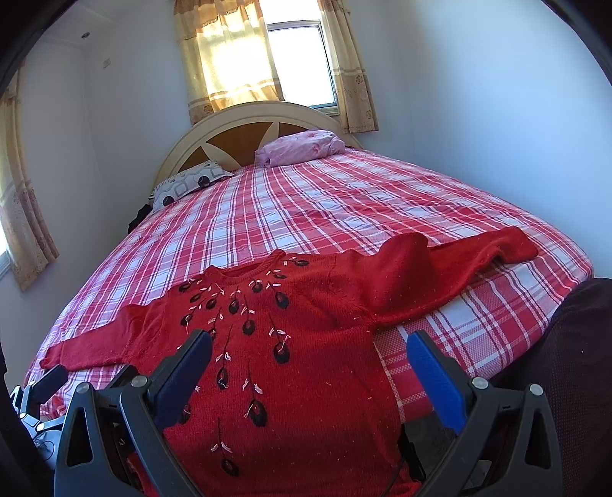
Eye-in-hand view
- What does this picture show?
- A red sweater with dark leaf-like decorations is spread out on a bed with a plaid cover, with black gripper arms reaching in from the bottom of the view.
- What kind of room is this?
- It is a bedroom.
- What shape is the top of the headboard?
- It is a rounded arch.
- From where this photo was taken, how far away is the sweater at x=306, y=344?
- Around 0.27 m.
